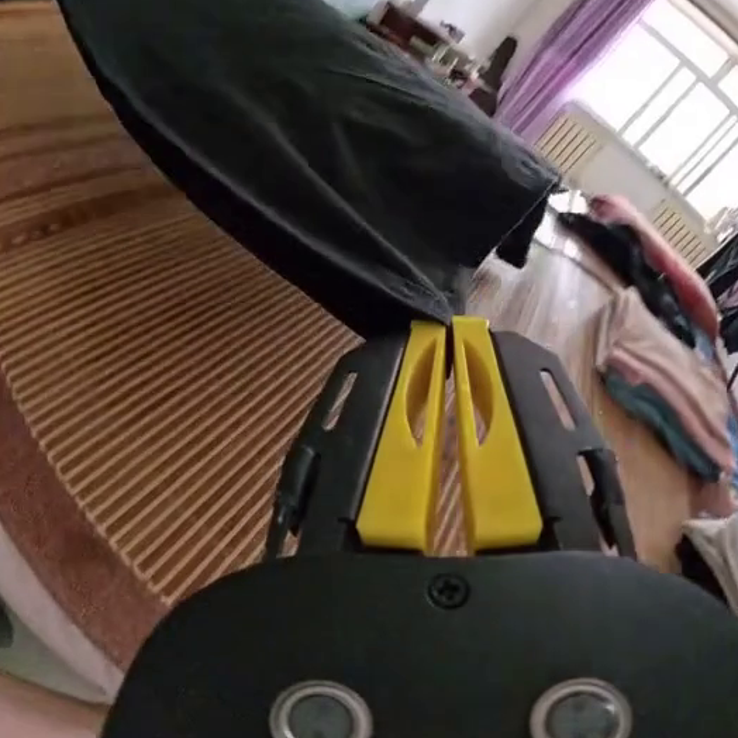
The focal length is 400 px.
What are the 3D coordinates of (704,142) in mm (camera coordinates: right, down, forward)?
(3992, -2551, 3080)

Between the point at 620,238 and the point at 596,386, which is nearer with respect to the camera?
the point at 596,386

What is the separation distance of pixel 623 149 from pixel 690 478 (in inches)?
184.26

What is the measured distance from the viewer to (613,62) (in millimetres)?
3148

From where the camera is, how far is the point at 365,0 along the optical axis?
179.4 centimetres

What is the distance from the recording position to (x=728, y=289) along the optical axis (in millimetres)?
2488

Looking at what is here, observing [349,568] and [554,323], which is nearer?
[349,568]

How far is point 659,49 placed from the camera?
2763mm

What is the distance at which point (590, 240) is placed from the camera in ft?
4.003

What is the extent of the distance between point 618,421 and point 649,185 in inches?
186.14

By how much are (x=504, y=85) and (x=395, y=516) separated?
5350mm

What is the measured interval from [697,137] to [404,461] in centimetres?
558.6

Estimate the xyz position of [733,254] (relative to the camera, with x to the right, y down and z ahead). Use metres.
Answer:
(3.145, -0.839, 2.404)

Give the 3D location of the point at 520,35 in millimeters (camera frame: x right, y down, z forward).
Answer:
(1685, -3955, 3411)

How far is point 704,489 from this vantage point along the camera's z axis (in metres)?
0.691

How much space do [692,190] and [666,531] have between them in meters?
5.095

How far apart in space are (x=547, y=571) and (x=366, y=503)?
33 millimetres

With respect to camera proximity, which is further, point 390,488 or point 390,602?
point 390,488

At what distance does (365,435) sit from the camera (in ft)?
0.272

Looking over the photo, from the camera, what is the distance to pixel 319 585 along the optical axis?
0.056m

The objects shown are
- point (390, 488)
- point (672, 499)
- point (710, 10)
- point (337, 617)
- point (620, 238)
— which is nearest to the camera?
point (337, 617)

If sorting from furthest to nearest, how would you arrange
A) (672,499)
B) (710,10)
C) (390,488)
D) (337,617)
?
(710,10) > (672,499) > (390,488) > (337,617)

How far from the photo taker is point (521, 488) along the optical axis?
6.8 cm
